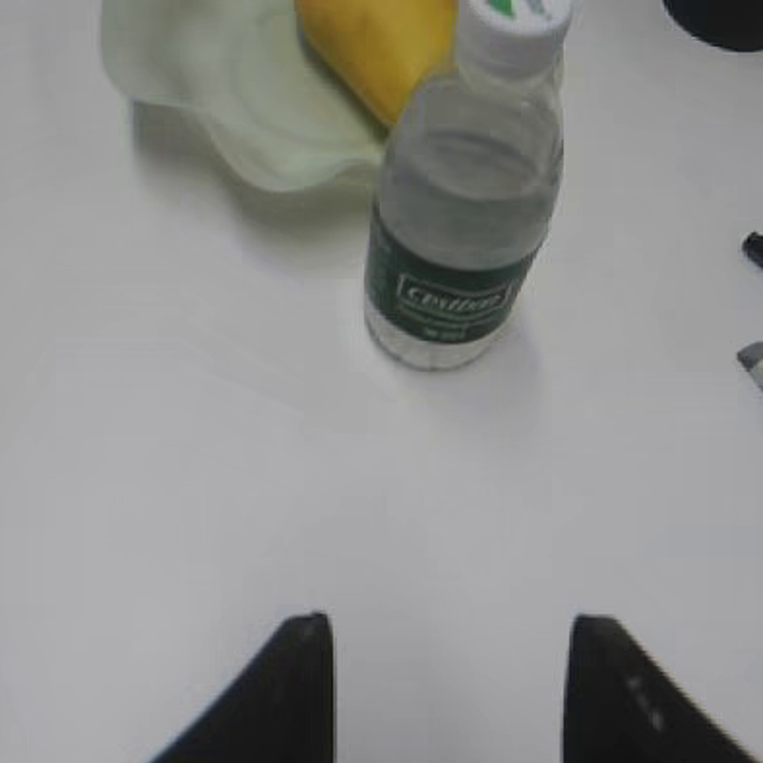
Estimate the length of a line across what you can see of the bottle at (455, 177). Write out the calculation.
Real span ≈ 5.8 cm
Opposite edges: (384, 166), (556, 194)
Span in the image = √((556 - 384)² + (194 - 166)²) = 174 px
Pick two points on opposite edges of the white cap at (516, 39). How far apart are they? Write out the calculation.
Real span ≈ 3.0 cm
Opposite edges: (456, 39), (562, 39)
Span in the image = 562 - 456 = 106 px
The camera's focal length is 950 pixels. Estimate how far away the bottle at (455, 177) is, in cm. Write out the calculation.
Distance = focal length × real span / span in the image = 950 × 5.8 / 174 = 31.7 cm
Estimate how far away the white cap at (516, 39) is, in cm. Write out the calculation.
Distance = focal length × real span / span in the image = 950 × 3.0 / 106 = 26.9 cm
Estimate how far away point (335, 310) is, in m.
0.41
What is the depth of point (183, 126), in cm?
43.5
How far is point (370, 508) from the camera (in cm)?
37.2
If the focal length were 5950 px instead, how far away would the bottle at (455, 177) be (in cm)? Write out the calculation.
Distance = focal length × real span / span in the image = 5950 × 5.8 / 174 = 198.3 cm
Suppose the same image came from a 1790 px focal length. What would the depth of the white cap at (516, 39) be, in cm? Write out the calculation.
Distance = focal length × real span / span in the image = 1790 × 3.0 / 106 = 50.7 cm
